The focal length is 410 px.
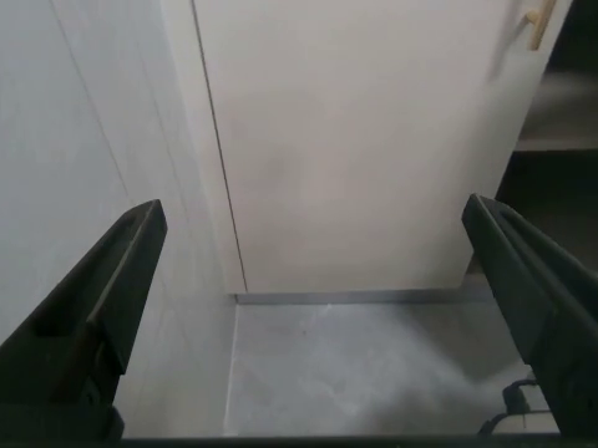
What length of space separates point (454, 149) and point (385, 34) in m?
0.195

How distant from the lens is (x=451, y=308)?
2.845 ft

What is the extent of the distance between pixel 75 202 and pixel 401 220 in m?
0.505

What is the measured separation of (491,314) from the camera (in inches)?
33.55

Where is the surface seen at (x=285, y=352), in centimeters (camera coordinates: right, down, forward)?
(-2.7, 25.2, 78.9)

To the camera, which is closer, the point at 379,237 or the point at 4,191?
the point at 4,191

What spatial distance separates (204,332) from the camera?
0.557m

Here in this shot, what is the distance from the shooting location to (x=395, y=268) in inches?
28.45

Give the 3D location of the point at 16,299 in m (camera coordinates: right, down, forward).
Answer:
(-0.135, 0.036, 0.188)

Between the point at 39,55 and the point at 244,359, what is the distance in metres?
0.670

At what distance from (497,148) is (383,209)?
17.7 centimetres

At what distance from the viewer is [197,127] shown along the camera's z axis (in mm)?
513

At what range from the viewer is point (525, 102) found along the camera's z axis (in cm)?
51.5

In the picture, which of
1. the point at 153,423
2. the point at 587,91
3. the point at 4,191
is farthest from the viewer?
the point at 587,91

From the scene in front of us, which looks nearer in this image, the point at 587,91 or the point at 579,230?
the point at 587,91

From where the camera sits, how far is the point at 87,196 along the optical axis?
0.252m

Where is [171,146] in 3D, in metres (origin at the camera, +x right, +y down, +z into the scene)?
(-0.136, -0.082, 0.426)

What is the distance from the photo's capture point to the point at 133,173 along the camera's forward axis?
0.324 meters

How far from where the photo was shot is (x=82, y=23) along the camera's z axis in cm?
24.5

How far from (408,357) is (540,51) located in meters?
0.555

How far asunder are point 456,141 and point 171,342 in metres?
0.435

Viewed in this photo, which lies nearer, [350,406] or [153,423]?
[153,423]

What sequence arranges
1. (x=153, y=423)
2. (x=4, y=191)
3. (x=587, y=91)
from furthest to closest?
(x=587, y=91) > (x=153, y=423) > (x=4, y=191)
